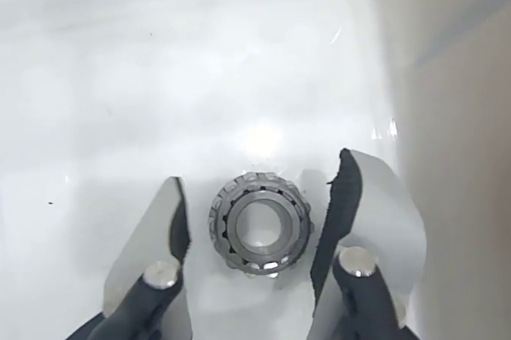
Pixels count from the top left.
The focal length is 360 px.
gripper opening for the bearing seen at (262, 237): 3 cm
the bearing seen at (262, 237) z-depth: 13 cm
